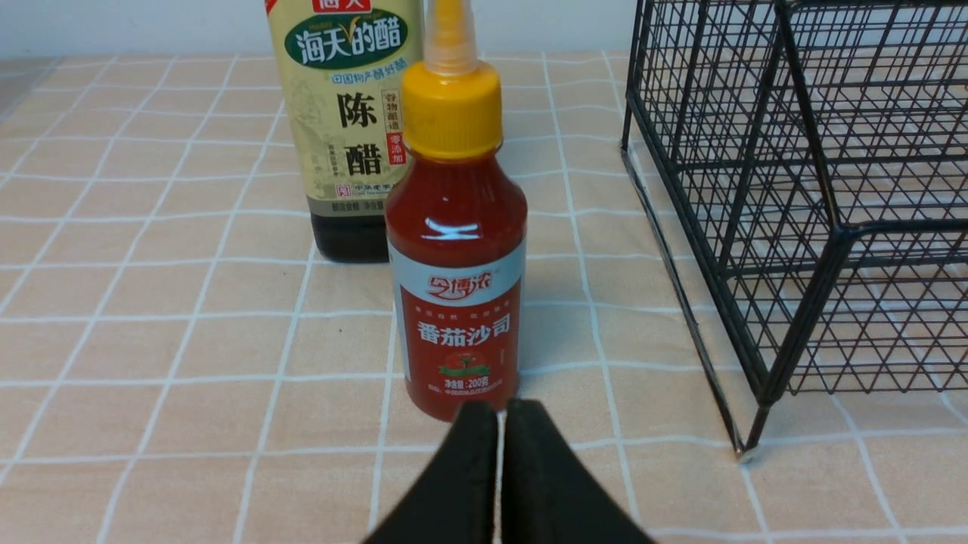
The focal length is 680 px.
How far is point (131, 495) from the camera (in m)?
0.253
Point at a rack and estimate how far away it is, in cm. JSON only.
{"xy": [838, 91], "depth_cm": 49.0}
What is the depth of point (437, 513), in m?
0.079
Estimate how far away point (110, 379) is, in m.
0.294
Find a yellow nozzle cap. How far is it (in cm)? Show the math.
Location: (451, 84)
Edge pixels: (402, 81), (499, 77)
Apparent size = sqrt((499 - 402)^2 + (81 - 77)^2) = 97 px
Actual size ≈ 2.7 cm
Distance from the camera = focal length * actual size / apparent size = 680 * 2.7 / 97 = 18.9 cm
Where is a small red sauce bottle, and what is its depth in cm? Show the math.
Location: (455, 202)
Edge pixels: (386, 216), (525, 201)
Apparent size = sqrt((525 - 386)^2 + (216 - 201)^2) = 140 px
Actual size ≈ 4.6 cm
Distance from the camera = focal length * actual size / apparent size = 680 * 4.6 / 140 = 22.3 cm
